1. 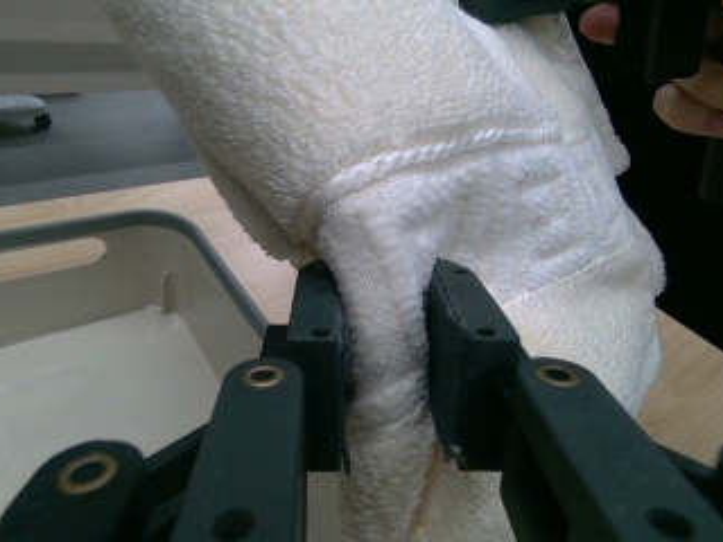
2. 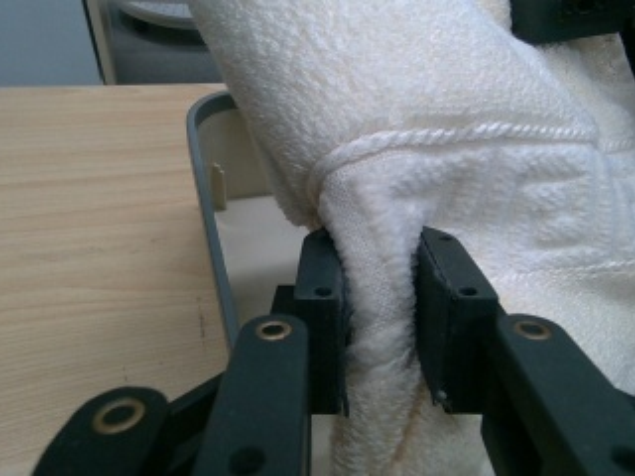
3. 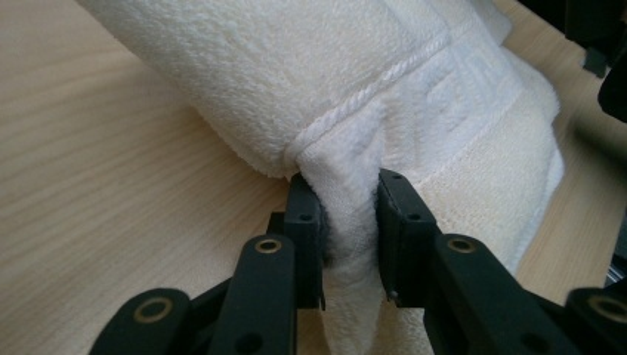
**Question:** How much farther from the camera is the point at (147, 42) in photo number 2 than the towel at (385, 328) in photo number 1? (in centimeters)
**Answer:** 157.2

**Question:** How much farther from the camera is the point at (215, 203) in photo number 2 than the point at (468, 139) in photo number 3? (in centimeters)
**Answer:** 18.1

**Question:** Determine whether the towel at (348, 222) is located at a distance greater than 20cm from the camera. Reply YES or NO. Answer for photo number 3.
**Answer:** NO

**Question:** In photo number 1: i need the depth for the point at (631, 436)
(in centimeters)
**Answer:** 6.0

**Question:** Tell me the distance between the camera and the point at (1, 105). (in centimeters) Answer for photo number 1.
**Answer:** 151.6

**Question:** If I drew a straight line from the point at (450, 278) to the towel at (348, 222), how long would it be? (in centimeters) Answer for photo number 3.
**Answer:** 3.3

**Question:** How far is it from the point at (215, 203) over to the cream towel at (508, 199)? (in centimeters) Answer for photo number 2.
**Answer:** 23.6

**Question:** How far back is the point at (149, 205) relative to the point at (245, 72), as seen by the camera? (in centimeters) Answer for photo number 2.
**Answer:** 23.2

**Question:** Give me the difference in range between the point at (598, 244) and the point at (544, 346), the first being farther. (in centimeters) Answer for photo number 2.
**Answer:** 6.5

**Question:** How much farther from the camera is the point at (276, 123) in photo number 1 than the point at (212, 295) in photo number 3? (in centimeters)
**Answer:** 2.6

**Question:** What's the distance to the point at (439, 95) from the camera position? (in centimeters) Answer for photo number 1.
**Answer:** 11.1

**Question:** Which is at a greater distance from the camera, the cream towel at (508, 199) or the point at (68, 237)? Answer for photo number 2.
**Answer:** point at (68, 237)

